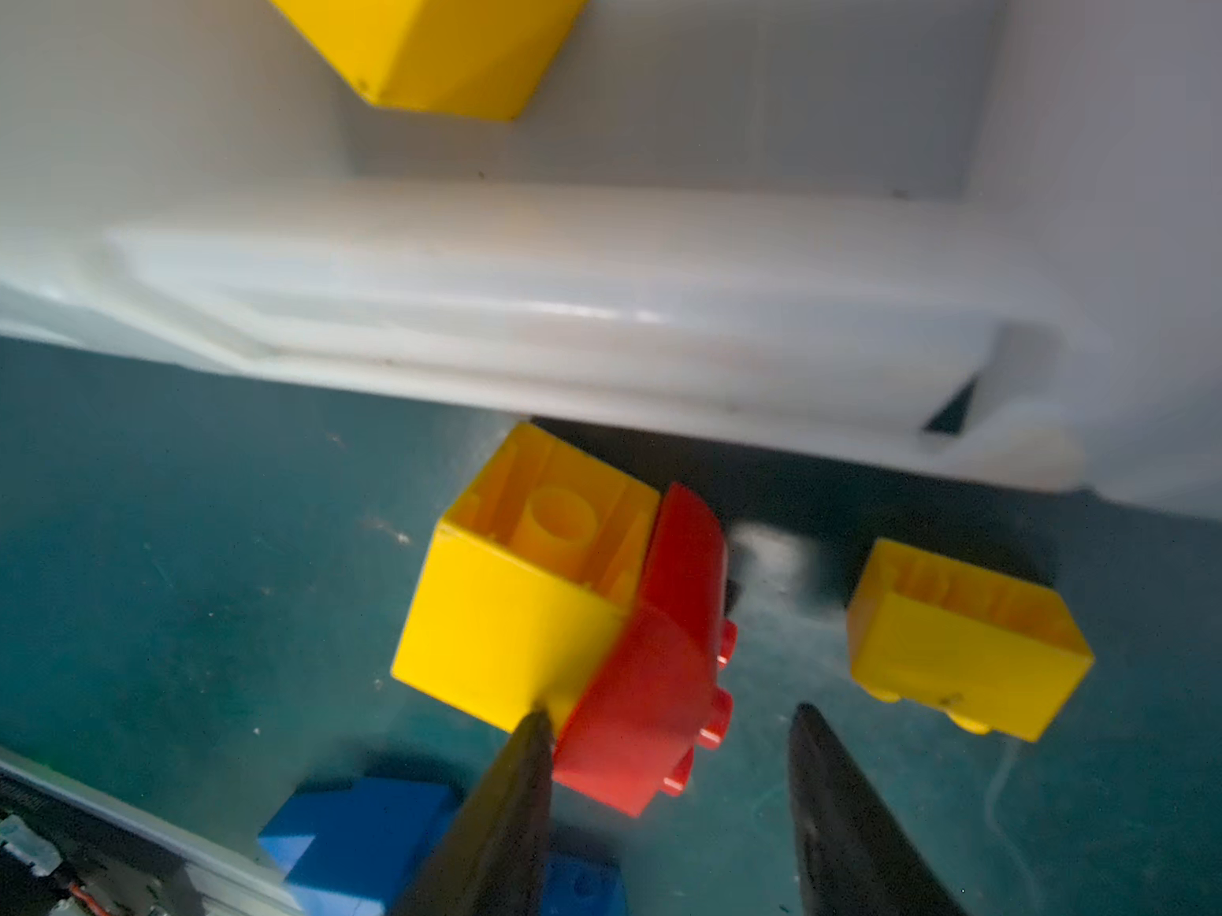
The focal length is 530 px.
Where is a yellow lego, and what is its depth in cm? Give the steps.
Pixel: (968, 641)
Endpoints: (947, 712), (990, 571)
Span in the image = √((990 - 947)² + (712 - 571)²) = 147 px
True span ≈ 2.4 cm
Distance from the camera = focal length × true span / span in the image = 530 × 2.4 / 147 = 8.7 cm
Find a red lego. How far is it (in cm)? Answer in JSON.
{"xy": [653, 703], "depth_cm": 8.3}
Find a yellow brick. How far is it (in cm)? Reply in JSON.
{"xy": [459, 57], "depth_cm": 6.3}
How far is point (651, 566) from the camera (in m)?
0.08
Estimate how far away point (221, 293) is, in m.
0.06
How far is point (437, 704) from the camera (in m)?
0.15
